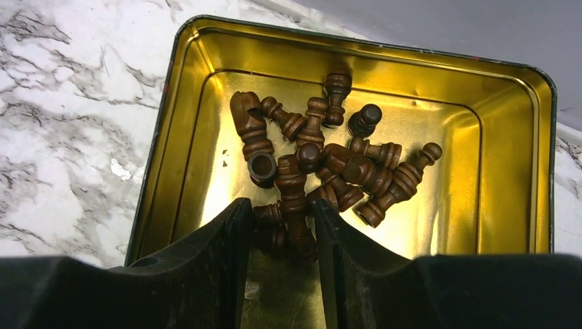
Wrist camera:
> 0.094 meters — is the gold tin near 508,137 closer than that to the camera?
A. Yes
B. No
B
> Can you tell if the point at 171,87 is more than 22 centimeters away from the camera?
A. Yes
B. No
B
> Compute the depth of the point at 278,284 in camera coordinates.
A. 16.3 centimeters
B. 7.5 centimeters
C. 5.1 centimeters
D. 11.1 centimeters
A
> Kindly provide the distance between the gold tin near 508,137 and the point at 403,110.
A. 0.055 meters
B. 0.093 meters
A
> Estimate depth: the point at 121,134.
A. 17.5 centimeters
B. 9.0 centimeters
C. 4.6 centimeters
A
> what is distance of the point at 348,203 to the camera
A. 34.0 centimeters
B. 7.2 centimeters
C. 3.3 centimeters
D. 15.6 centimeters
D
